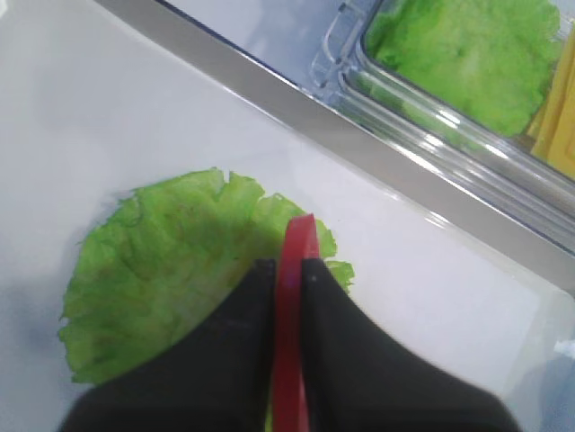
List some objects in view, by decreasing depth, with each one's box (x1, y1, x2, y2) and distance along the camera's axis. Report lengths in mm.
- green lettuce leaf: [366, 0, 561, 137]; 213 mm
- clear plastic container: [312, 0, 575, 253]; 187 mm
- green lettuce leaf: [59, 168, 304, 383]; 182 mm

